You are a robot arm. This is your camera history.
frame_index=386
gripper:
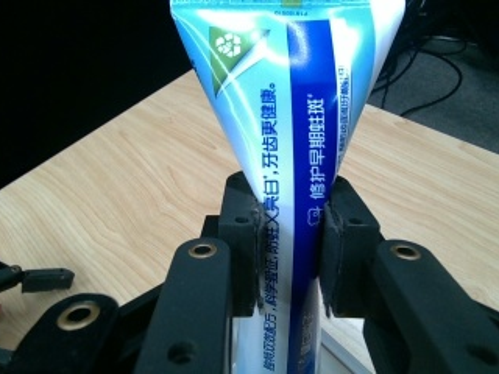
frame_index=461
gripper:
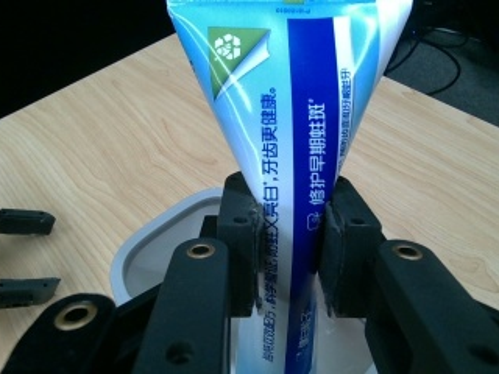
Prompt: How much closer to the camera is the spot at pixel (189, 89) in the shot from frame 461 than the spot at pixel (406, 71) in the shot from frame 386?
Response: 107.6 cm

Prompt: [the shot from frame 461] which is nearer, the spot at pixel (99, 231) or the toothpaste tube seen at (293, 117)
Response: the toothpaste tube seen at (293, 117)

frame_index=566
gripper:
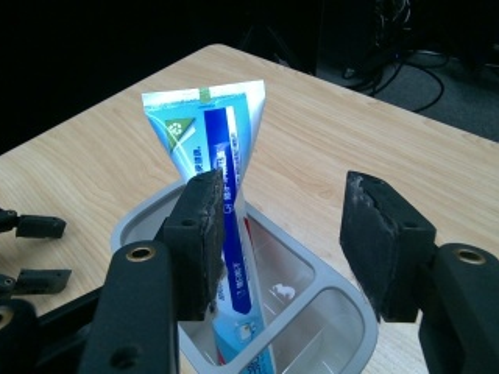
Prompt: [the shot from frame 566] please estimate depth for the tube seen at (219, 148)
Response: ~15.8 cm

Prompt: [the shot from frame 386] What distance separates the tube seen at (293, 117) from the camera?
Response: ~7.2 cm

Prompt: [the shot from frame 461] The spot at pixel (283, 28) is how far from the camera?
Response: ~6.7 cm

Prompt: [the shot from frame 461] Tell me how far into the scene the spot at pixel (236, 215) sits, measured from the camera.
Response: ~7.8 cm

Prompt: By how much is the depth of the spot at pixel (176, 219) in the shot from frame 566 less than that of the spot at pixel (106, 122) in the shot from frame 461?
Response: 30.8 cm

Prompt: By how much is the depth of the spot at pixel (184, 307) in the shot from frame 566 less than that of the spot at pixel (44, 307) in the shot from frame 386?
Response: 23.8 cm

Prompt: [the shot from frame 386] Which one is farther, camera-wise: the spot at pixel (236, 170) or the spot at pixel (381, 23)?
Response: the spot at pixel (236, 170)

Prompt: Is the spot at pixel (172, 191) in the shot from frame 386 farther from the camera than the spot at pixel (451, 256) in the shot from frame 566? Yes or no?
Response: yes

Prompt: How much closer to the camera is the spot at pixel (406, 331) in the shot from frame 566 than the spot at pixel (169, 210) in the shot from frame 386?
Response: 11.6 cm

